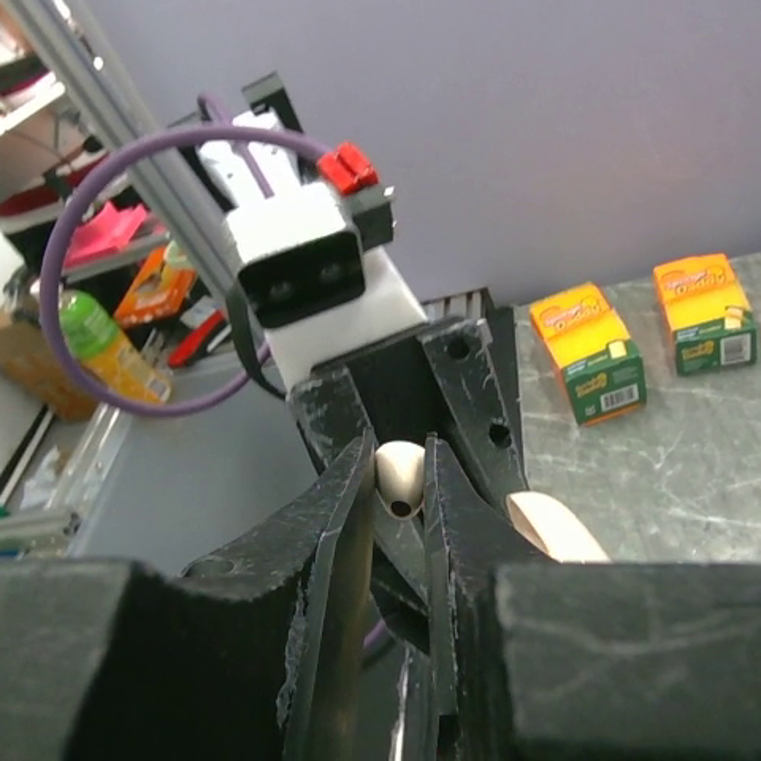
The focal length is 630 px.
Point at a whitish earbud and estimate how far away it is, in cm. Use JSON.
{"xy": [398, 458], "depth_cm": 14.8}
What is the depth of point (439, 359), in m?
0.21
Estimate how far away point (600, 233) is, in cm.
72.4
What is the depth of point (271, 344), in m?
0.23
